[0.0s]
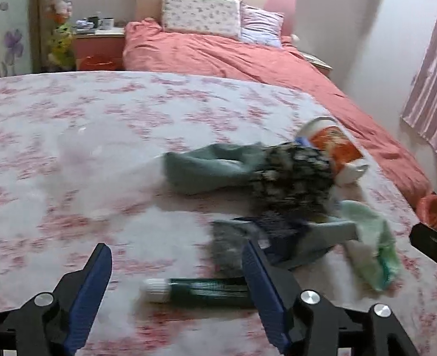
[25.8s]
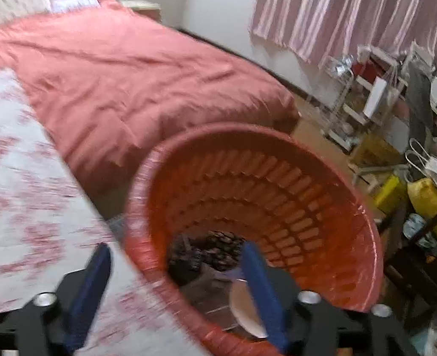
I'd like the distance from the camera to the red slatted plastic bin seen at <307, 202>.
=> The red slatted plastic bin seen at <307, 202> sits 362 mm from the camera.
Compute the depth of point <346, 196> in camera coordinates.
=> The range from the camera to point <346, 196> is 308 mm.
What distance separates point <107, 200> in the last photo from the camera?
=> The range from the camera to point <107, 200> in the last photo is 628 mm.
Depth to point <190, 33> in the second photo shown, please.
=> The camera is separated from point <190, 33> in the second photo shown by 2843 mm.
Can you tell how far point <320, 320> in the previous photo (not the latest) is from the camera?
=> Point <320, 320> in the previous photo (not the latest) sits 66 mm from the camera.
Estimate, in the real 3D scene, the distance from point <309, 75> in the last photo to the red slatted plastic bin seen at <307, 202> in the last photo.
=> Point <309, 75> in the last photo and the red slatted plastic bin seen at <307, 202> in the last photo are 2194 mm apart.
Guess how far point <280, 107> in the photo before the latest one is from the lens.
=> Seen from the camera, point <280, 107> in the photo before the latest one lies at a depth of 418 mm.
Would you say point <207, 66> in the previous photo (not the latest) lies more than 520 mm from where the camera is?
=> Yes
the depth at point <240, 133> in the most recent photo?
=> From the lens, point <240, 133> in the most recent photo is about 330 mm away.
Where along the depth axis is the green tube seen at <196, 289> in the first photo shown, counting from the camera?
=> From the lens, the green tube seen at <196, 289> in the first photo shown is about 148 mm away.
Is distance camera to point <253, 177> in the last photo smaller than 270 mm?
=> No
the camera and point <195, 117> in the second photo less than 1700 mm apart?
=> Yes
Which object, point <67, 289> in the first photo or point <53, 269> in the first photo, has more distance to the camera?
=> Of point <67, 289> in the first photo and point <53, 269> in the first photo, the more remote from the camera is point <53, 269> in the first photo.
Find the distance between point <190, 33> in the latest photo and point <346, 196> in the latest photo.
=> The distance from point <190, 33> in the latest photo to point <346, 196> in the latest photo is 3125 mm.
